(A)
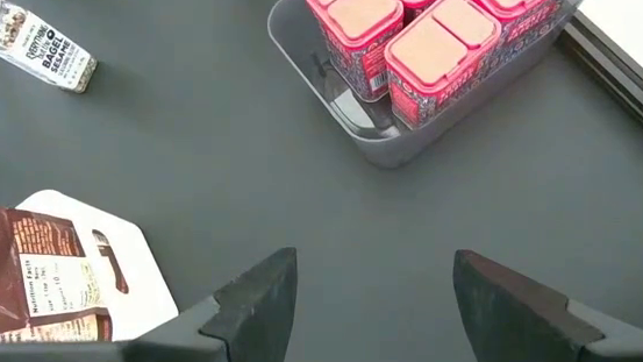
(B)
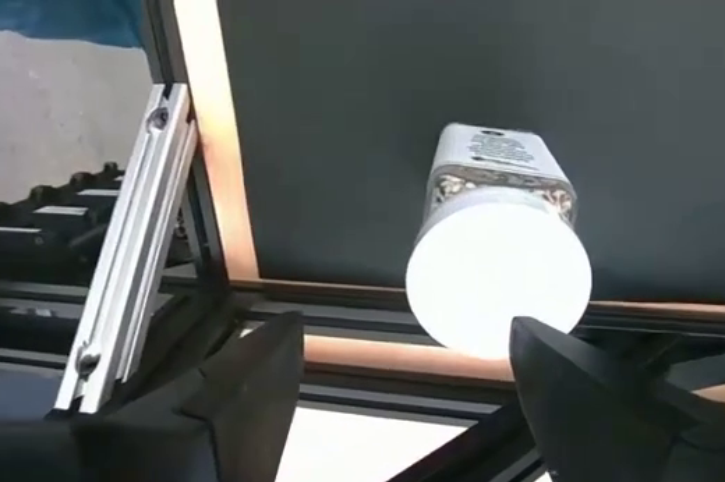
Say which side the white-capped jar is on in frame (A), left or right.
left

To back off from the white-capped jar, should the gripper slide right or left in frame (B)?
left

